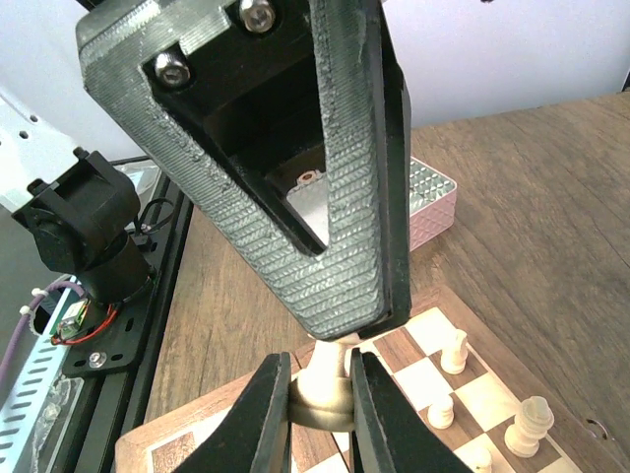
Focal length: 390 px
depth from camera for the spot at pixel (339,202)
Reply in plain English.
The estimated depth of the spot at pixel (339,202) from the camera is 0.071 m.
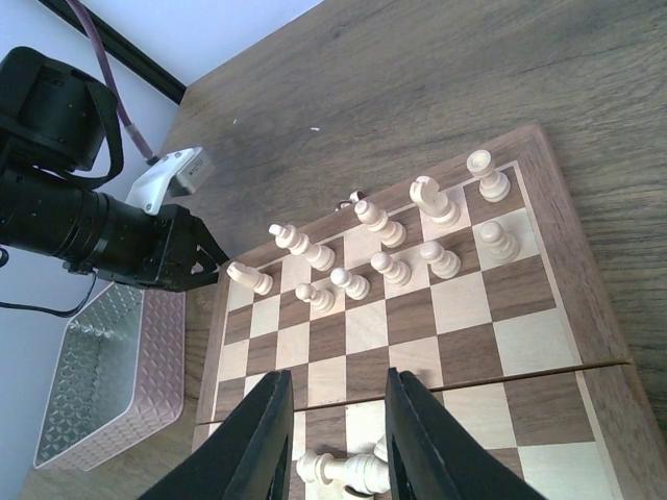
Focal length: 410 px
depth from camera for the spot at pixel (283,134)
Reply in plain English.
The estimated depth of the spot at pixel (283,134) from the camera is 0.465 m.
